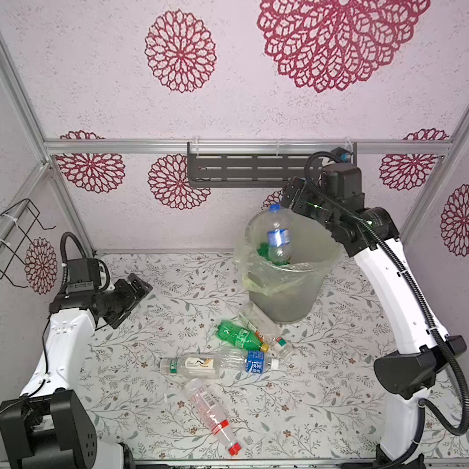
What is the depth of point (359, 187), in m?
0.548
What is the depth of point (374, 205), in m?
1.139
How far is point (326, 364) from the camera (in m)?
0.945
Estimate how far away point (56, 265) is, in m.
1.060
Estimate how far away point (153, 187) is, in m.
1.071
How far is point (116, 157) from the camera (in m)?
0.987
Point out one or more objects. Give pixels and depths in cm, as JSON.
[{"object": "clear bottle red cap", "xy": [212, 412], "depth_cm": 80.8}]
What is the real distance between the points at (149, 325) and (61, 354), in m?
0.544
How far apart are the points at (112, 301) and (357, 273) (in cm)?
85.5
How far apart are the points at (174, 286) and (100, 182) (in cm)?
41.3
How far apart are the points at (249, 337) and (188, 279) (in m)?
0.329
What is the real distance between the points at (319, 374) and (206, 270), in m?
0.525
